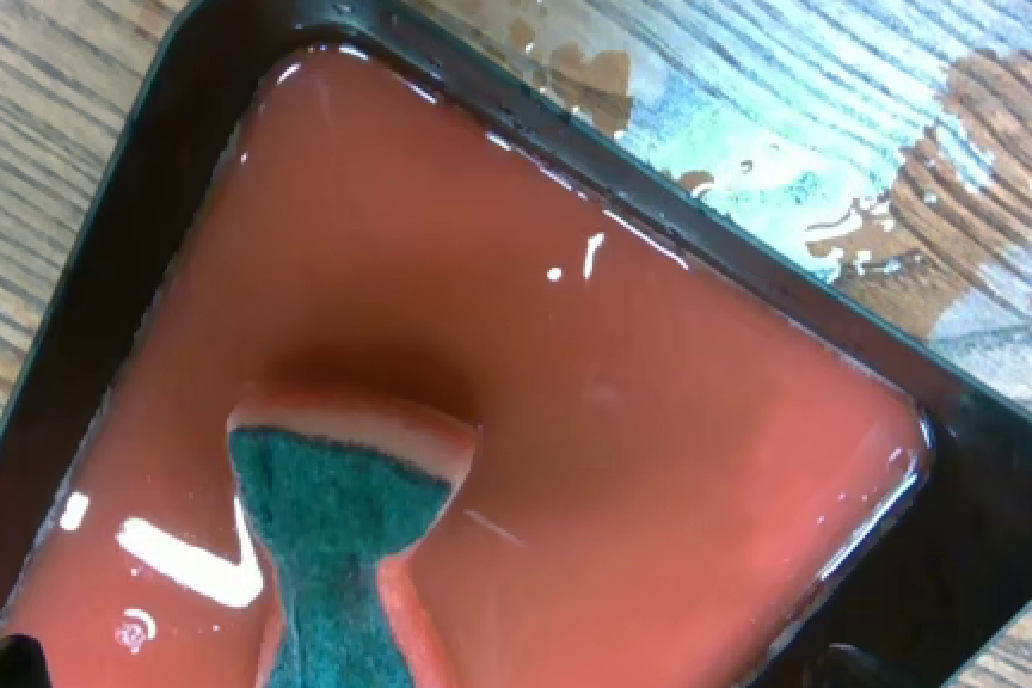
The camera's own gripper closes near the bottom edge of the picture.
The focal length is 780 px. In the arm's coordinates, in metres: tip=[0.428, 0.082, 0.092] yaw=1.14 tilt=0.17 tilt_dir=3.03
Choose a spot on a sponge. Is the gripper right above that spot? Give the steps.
Sponge: at (354, 462)
Going straight down, the gripper lands at: (441, 471)
Offset right in the image ≈ -0.017 m
Offset up in the image ≈ 0.002 m
Image right, in the arm's axes = (cos(yaw), sin(yaw)) = (cos(1.14), sin(1.14)) = (0.418, 0.909)
Image up, in the arm's axes = (-sin(yaw), cos(yaw)) = (-0.909, 0.418)
Move = offset right × image right + offset up × image up = -0.017 × (0.418, 0.909) + 0.002 × (-0.909, 0.418) = (-0.009, -0.015) m
New position = tip + move = (0.428, 0.082) + (-0.009, -0.015) = (0.419, 0.067) m
Distance to move = √((-0.009)² + (-0.015)²) = 0.017 m
Lined up (within 0.02 m)? 0.017 < 0.02, so yes
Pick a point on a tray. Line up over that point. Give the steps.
Tray: at (937, 584)
Going straight down, the gripper lands at: (441, 471)
Offset right in the image ≈ 0.115 m
Offset up in the image ≈ -0.031 m
Image right, in the arm's axes = (cos(yaw), sin(yaw)) = (cos(1.14), sin(1.14)) = (0.418, 0.909)
Image up, in the arm's axes = (-sin(yaw), cos(yaw)) = (-0.909, 0.418)
Move = offset right × image right + offset up × image up = 0.115 × (0.418, 0.909) + (-0.031) × (-0.909, 0.418) = (0.076, 0.092) m
New position = tip + move = (0.428, 0.082) + (0.076, 0.092) = (0.504, 0.174) m
Distance to move = √(0.076² + 0.092²) = 0.119 m
Already lined up (within 0.02 m)? 0.119 ≥ 0.02, so no
